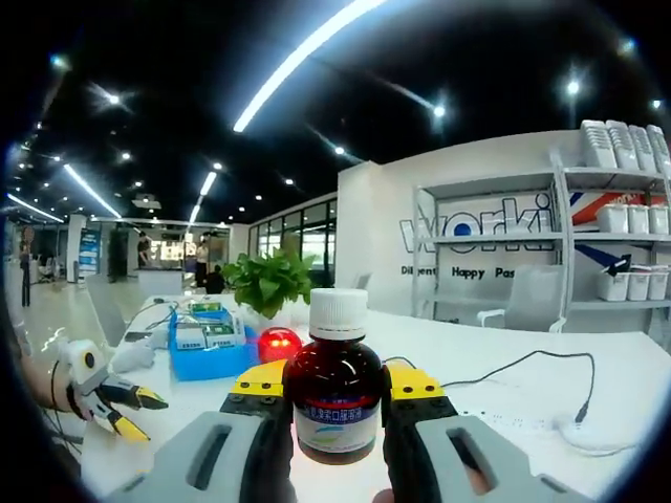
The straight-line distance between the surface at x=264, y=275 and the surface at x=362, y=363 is 70 cm.
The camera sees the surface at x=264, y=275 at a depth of 73 cm.
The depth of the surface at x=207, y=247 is 555 cm.
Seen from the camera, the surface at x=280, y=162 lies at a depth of 362 cm.
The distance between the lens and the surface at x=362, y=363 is 9 cm.
